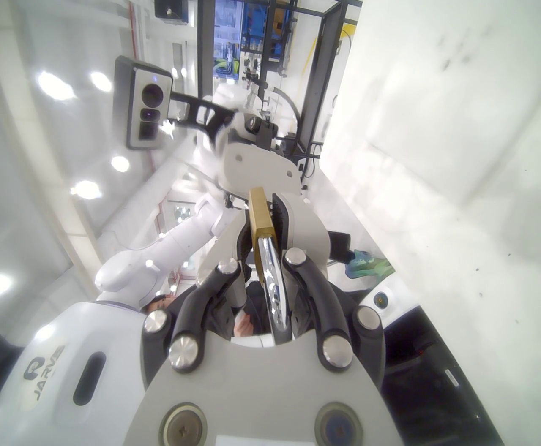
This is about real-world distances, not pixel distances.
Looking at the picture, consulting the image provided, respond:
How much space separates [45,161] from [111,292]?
3.74 meters

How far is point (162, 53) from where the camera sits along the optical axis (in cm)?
448.0

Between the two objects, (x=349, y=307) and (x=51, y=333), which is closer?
(x=349, y=307)

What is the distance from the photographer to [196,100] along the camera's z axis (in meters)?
0.21

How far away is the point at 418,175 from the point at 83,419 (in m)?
0.52

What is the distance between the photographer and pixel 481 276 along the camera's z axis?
16.2 cm

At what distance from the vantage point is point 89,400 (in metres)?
0.24

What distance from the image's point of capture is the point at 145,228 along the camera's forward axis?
15.954 ft

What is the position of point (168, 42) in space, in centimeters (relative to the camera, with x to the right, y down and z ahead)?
(-222.7, -395.2, 441.1)

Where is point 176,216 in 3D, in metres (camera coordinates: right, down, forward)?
(-2.535, 0.032, 5.704)

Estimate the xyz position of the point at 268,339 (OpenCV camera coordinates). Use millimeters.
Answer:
(4, 247, 398)

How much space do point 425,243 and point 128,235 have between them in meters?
5.40

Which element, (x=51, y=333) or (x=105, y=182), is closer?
(x=51, y=333)

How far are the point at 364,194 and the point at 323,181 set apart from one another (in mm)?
1903

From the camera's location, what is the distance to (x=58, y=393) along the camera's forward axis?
0.749ft

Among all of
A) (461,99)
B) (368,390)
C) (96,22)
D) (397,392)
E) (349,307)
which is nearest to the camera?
(368,390)

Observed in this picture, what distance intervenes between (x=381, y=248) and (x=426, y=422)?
57.3 centimetres

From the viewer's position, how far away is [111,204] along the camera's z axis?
4.28 metres

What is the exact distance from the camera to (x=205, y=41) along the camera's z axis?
3.340 ft

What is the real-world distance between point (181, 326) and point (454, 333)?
249 millimetres

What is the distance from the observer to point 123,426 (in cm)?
23.9

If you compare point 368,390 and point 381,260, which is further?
point 381,260

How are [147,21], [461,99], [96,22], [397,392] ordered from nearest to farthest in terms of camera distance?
1. [461,99]
2. [397,392]
3. [96,22]
4. [147,21]
